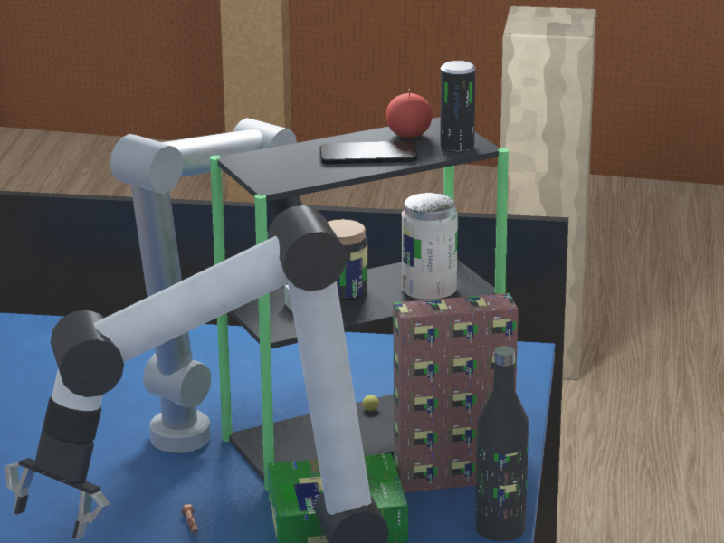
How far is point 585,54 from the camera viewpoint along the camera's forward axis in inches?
173.95

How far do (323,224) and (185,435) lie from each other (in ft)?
2.309

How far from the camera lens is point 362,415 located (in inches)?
129.37

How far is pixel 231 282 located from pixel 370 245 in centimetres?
112.7

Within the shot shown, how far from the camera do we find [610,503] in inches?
167.20

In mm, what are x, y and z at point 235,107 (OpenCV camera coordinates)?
(-344, -447, 5359)

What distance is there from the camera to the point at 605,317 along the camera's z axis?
5.078 m

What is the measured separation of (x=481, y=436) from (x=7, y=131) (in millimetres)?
3763

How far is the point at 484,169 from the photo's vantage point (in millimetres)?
6017

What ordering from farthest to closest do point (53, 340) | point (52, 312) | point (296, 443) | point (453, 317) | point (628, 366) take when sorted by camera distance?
1. point (628, 366)
2. point (52, 312)
3. point (296, 443)
4. point (453, 317)
5. point (53, 340)

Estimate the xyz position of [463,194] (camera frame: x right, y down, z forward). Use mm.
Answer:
(302, -230, 5841)

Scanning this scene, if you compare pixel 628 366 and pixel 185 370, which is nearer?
pixel 185 370

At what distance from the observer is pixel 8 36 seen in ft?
20.516

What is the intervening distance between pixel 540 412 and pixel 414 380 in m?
0.390

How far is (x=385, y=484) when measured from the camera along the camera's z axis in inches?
117.21

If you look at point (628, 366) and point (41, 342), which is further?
point (628, 366)

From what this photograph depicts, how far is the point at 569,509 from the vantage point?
4228 mm
